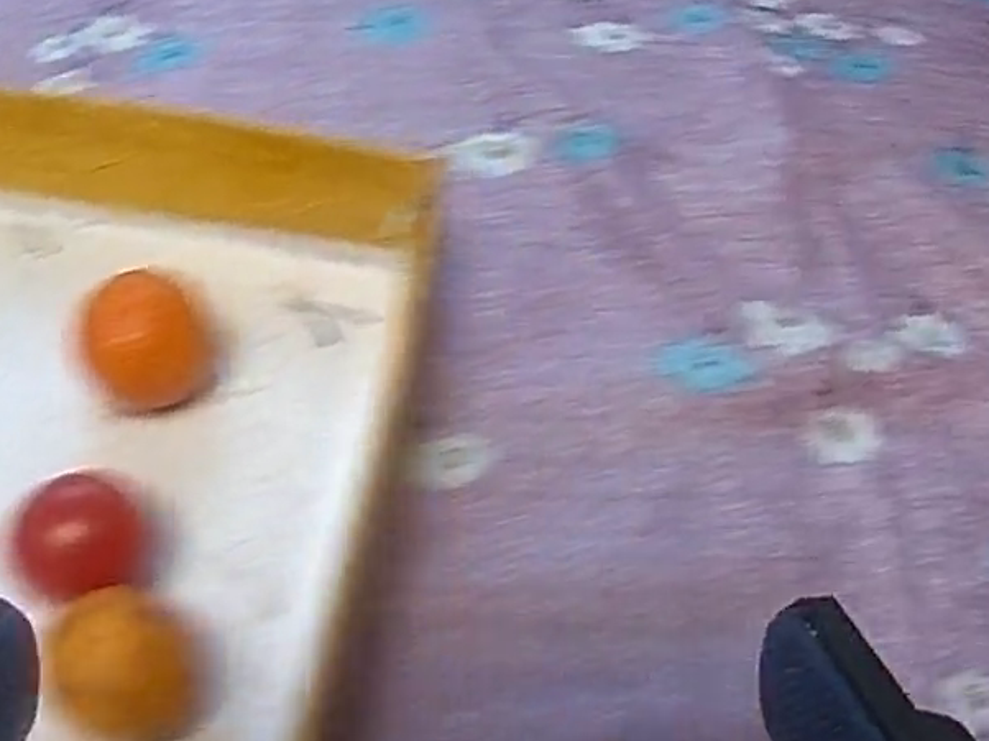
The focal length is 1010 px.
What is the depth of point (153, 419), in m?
0.24
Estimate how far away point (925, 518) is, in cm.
22.4
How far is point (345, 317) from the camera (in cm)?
26.9
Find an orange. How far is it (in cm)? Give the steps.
Pixel: (150, 349)
Opposite edges: (113, 278), (177, 406)
Apparent span = sqrt((177 - 113)^2 + (406 - 278)^2) = 143 px
Physical span: about 3.4 cm
Distance = focal length * physical span / apparent span = 1010 * 3.4 / 143 = 24.0 cm
